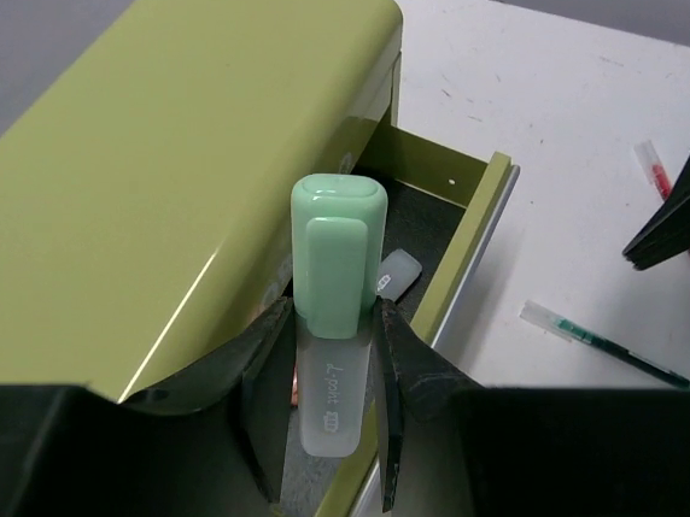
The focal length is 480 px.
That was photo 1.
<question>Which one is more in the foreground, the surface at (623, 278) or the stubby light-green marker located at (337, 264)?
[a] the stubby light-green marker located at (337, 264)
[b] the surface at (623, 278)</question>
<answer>[a]</answer>
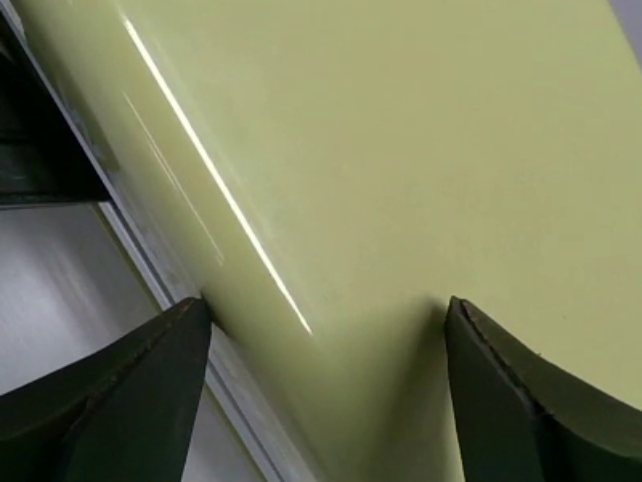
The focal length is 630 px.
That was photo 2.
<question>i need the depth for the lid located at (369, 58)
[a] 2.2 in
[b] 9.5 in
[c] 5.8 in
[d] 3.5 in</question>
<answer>[c]</answer>
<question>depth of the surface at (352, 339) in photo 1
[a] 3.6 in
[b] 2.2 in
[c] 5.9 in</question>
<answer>[c]</answer>
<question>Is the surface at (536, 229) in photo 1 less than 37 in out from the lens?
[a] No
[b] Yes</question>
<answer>[b]</answer>
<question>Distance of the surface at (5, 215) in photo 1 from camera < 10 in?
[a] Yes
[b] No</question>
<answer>[a]</answer>
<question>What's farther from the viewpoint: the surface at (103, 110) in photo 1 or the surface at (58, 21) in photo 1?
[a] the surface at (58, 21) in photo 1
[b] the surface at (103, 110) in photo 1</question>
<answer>[a]</answer>
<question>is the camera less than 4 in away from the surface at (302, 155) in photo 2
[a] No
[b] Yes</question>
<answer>[a]</answer>
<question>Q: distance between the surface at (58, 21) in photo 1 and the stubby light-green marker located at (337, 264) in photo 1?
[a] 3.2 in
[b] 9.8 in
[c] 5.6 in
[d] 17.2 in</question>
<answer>[d]</answer>
